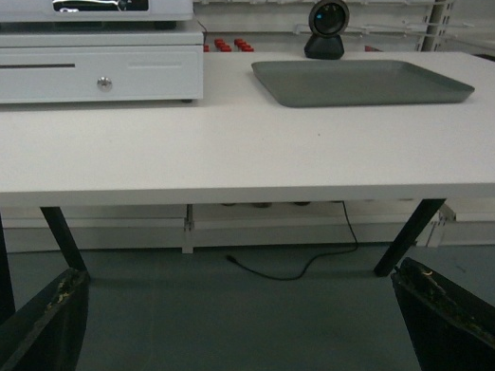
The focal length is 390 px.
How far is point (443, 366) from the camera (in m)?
0.08
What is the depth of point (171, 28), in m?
0.58
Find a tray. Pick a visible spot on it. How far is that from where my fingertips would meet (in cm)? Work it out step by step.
Where the fingertips would meet: at (236, 277), depth: about 10.0 cm
Tray: at (391, 76), depth: about 78.2 cm
Forward = object depth - fingertip depth = 78.2 - 10.0 = 68.2 cm
Right of the fingertips: about 37.5 cm
Down from the fingertips: about -25.5 cm
Total distance = sqrt(forward^2 + right^2 + down^2) = sqrt(68.2^2 + 37.5^2 + (-25.5)^2) = 81.9 cm
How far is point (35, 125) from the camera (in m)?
0.54
